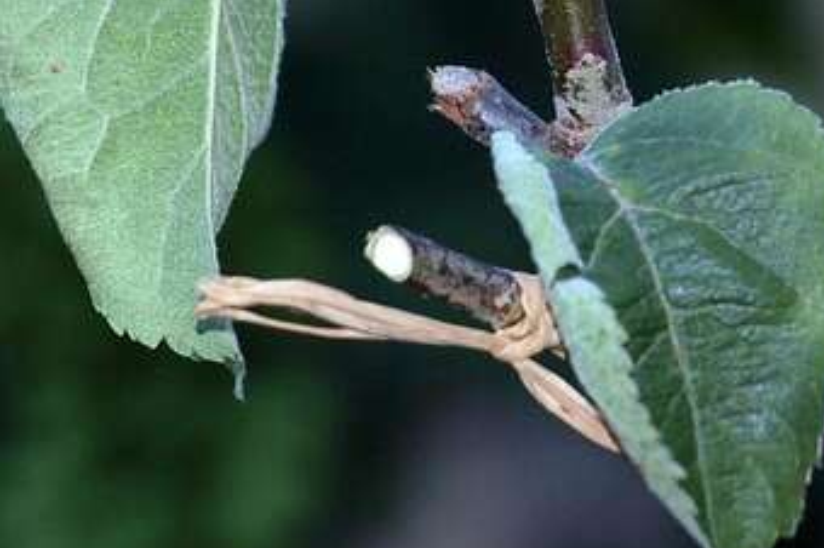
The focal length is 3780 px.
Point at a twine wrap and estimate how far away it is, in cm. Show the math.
Pixel: (415, 326)
Edge pixels: (207, 282), (614, 437)
Span in the image = sqrt((614 - 207)^2 + (437 - 282)^2) = 436 px
Real span: about 4.8 cm
Distance = focal length * real span / span in the image = 3780 * 4.8 / 436 = 41.6 cm
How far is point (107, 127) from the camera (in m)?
0.454
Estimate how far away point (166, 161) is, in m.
0.455
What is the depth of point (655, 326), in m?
0.406
